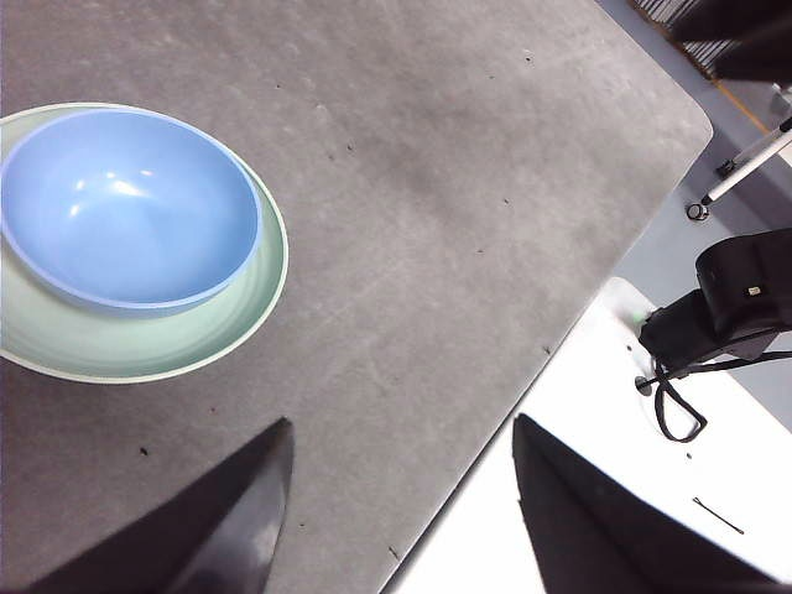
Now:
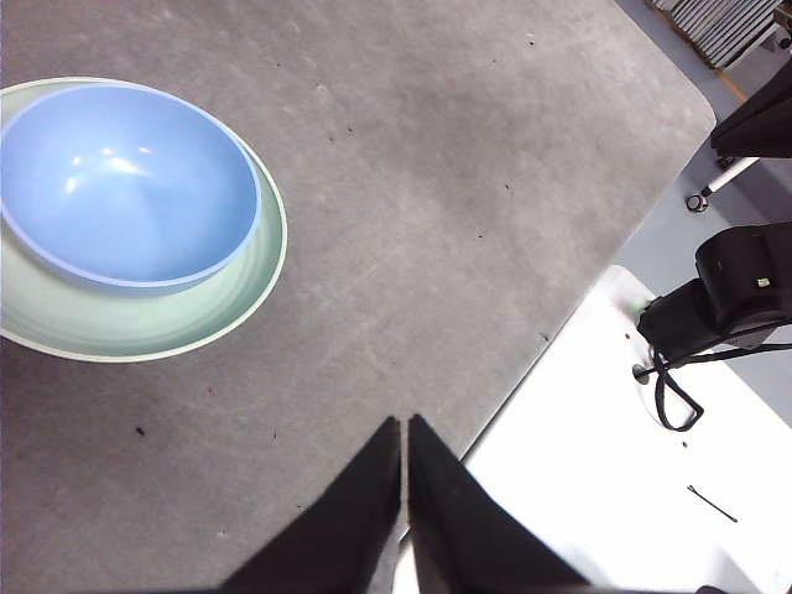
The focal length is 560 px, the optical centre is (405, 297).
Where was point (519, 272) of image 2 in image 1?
[519, 286]
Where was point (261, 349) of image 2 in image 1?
[263, 367]
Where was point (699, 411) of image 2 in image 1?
[703, 422]
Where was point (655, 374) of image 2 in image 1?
[656, 384]
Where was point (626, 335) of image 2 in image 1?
[628, 347]
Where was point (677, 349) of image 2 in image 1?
[678, 359]
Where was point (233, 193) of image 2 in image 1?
[234, 214]
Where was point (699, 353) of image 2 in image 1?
[701, 363]
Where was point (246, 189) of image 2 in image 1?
[247, 209]
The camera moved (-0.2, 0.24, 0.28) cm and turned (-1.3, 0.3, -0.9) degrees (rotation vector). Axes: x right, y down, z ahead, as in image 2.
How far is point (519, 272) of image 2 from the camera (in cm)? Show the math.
Same point in image 1: (519, 286)
Lens distortion: small
Without the rotation = (519, 286) rotated by (1.3, -0.3, 0.9) degrees = (516, 275)
Shift in x = 516 - 519 = -3 px, too small to triangulate
Estimated depth ≈ 50.6 cm
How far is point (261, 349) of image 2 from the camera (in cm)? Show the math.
Same point in image 1: (263, 367)
Lens distortion: small
Without the rotation = (263, 367) rotated by (1.3, -0.3, 0.9) degrees = (259, 352)
Shift in y = 352 - 349 = 3 px, too small to triangulate
Estimated depth ≈ 36.4 cm
